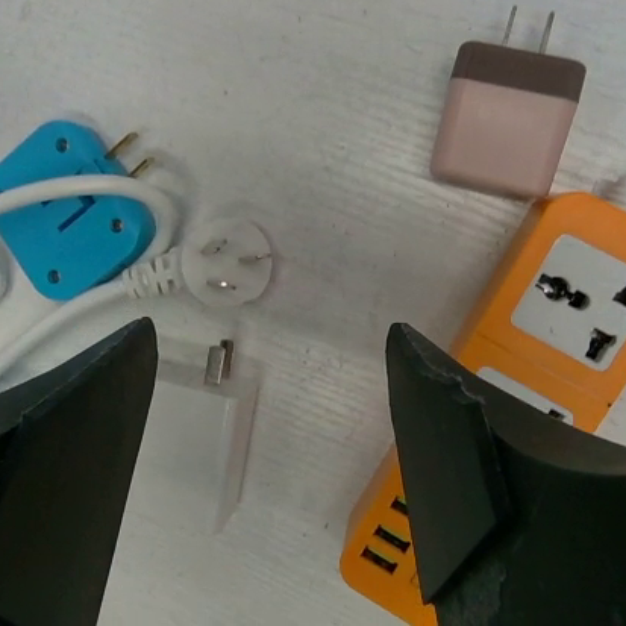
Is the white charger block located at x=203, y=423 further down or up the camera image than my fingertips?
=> The white charger block located at x=203, y=423 is further down in the camera image.
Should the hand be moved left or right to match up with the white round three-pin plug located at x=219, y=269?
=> Pretty sure it's left.
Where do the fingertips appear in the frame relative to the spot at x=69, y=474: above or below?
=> The fingertips appear above the spot at x=69, y=474 in the frame.
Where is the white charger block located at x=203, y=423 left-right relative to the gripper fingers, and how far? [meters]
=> My estimate is 0.028 meters to the left.
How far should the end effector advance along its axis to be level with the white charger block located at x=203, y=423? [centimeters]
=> That'd be 1.5 centimeters.
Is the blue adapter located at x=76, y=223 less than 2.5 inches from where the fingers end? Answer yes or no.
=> No.
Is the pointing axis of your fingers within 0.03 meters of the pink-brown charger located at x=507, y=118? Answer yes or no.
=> No.
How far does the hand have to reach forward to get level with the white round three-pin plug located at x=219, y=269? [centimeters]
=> About 5.7 centimeters along the axis.
